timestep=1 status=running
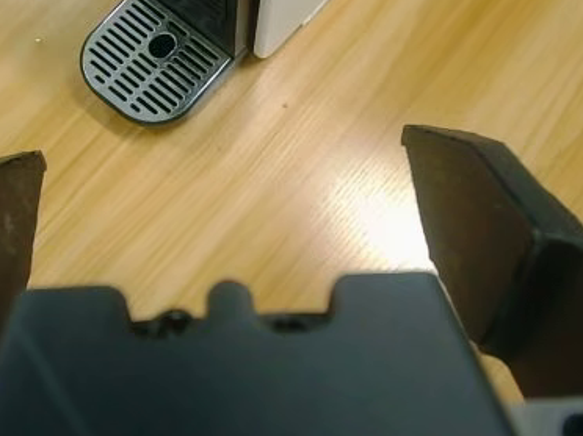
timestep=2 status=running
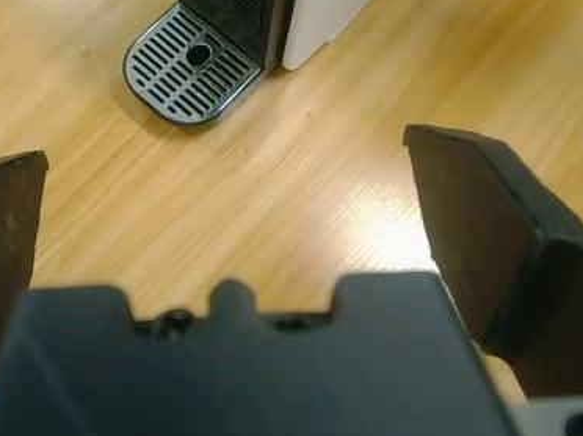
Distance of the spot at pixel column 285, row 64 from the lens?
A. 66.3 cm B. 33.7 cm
B
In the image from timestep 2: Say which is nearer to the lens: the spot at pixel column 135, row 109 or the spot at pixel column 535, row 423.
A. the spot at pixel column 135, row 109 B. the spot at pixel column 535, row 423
B
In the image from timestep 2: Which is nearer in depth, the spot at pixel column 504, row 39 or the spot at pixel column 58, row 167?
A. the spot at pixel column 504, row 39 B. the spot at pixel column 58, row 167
B
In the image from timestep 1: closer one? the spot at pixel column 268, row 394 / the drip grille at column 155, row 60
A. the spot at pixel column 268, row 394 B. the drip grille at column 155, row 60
A
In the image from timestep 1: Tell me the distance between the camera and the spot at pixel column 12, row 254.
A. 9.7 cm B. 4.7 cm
A
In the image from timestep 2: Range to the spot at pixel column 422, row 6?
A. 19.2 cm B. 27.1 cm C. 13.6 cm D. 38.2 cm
D
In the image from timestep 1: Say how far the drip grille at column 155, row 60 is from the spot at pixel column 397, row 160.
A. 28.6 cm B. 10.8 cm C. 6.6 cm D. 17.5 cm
D
